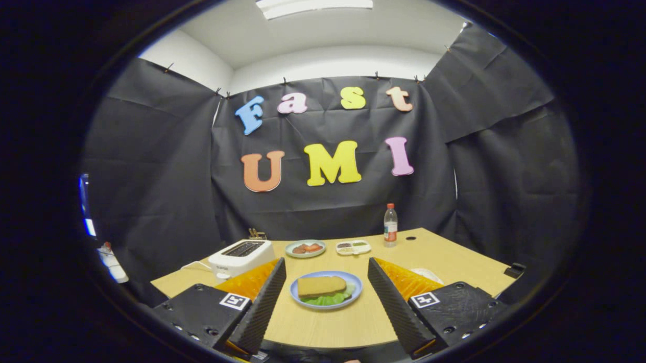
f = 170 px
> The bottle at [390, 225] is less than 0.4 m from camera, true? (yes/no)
no
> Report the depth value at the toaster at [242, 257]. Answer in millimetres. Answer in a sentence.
Seen from the camera, the toaster at [242, 257] lies at a depth of 338 mm.
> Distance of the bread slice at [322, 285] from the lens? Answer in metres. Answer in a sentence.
The camera sees the bread slice at [322, 285] at a depth of 0.384 m.
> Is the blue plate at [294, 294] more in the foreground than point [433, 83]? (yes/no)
yes
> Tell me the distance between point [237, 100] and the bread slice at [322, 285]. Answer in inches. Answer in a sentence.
The actual distance between point [237, 100] and the bread slice at [322, 285] is close to 60.7 in.
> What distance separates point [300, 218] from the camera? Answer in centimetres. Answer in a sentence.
The camera sees point [300, 218] at a depth of 106.5 cm.
